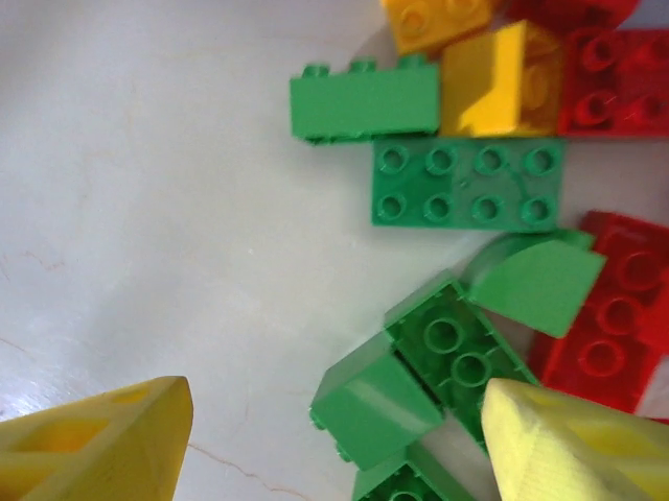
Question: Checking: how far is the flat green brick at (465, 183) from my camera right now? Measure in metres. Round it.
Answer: approximately 0.14m

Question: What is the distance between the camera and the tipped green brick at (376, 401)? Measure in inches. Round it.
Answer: approximately 6in

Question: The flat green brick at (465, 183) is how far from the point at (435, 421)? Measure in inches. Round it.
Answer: approximately 3in

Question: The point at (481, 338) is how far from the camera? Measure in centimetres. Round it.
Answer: approximately 15cm

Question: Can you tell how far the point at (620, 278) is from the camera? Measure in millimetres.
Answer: approximately 133mm

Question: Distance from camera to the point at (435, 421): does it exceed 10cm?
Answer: yes

